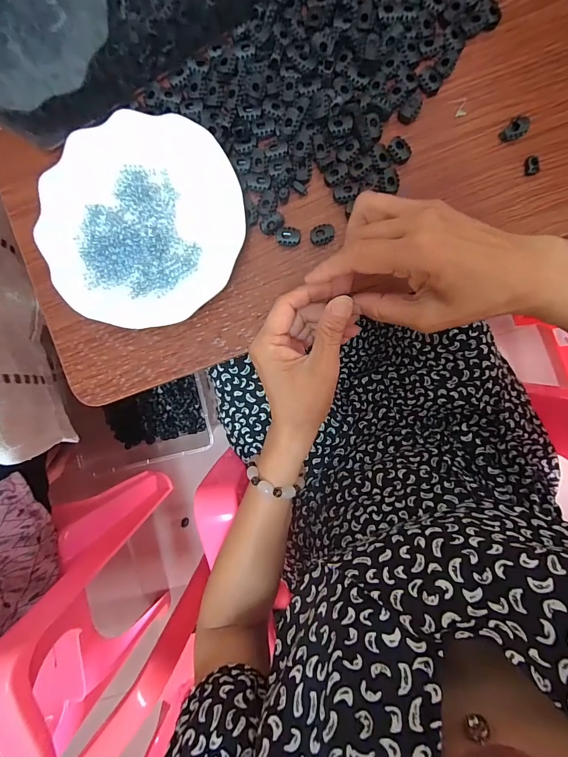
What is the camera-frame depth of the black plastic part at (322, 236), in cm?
32.0
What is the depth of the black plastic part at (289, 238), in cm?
32.3
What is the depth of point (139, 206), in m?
0.304
